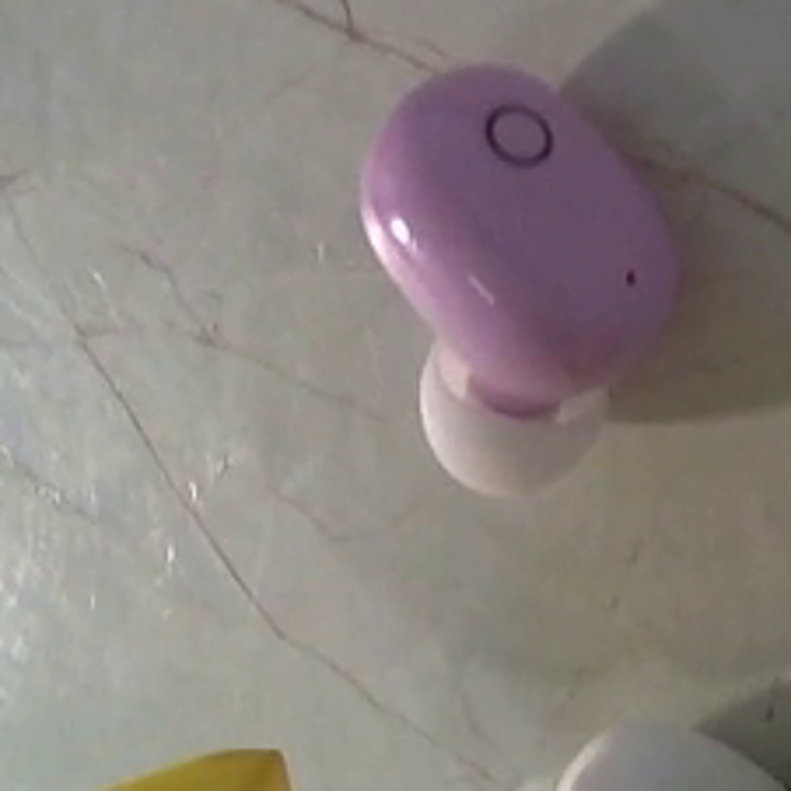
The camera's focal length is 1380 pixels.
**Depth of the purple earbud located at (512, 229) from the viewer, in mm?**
79 mm.

